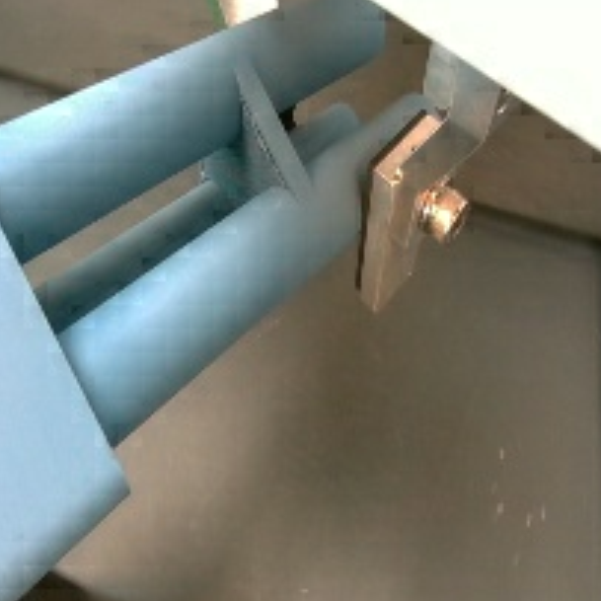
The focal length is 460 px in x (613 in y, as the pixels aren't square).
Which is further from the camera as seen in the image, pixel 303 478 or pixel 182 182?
pixel 182 182

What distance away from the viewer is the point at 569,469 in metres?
0.215

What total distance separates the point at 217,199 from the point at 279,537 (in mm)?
123

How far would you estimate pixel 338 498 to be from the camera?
209 millimetres

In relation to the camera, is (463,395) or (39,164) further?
(463,395)

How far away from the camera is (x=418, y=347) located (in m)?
0.242

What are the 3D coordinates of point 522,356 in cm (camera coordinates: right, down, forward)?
(11.6, 2.2, 24.0)

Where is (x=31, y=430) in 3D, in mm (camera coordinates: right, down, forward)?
(-43, 16, 73)

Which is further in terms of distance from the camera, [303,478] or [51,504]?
[303,478]

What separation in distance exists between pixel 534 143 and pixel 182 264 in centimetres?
23.6

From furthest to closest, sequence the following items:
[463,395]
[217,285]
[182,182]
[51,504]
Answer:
[182,182]
[463,395]
[217,285]
[51,504]

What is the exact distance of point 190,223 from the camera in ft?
0.415

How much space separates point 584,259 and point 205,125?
246 millimetres

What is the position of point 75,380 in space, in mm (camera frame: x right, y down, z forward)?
(-38, 10, 77)

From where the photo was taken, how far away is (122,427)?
0.087 m

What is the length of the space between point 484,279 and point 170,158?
0.207m

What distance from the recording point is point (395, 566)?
0.197 metres

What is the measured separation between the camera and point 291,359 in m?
0.239

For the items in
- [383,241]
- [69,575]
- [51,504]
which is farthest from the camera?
[69,575]

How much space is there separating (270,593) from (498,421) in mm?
124

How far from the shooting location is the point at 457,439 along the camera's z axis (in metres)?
0.221

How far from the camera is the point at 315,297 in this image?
255mm

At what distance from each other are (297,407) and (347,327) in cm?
4.4
